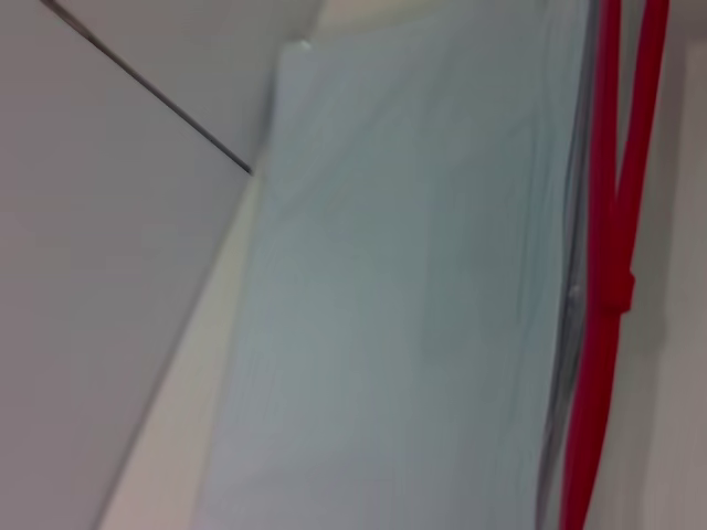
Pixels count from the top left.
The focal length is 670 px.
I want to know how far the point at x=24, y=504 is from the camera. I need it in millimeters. Roughly 299 millimeters from the viewpoint.
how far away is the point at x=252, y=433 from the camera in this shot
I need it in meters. I'd estimate 0.302 meters.
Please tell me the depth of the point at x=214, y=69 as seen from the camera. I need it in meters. I'd estimate 0.355 meters.
